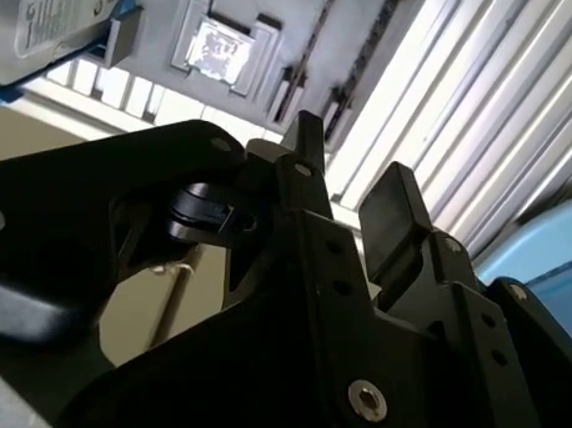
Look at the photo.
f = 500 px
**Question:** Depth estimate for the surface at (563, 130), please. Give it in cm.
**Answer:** The surface at (563, 130) sits 34.6 cm from the camera.

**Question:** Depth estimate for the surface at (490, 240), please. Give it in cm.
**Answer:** The surface at (490, 240) sits 40.6 cm from the camera.

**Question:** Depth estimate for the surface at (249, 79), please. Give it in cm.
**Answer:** The surface at (249, 79) sits 33.2 cm from the camera.

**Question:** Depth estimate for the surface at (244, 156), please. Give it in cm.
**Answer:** The surface at (244, 156) sits 10.7 cm from the camera.

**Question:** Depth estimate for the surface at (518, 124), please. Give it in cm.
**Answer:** The surface at (518, 124) sits 34.7 cm from the camera.

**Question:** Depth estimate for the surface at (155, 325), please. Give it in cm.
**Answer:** The surface at (155, 325) sits 50.8 cm from the camera.

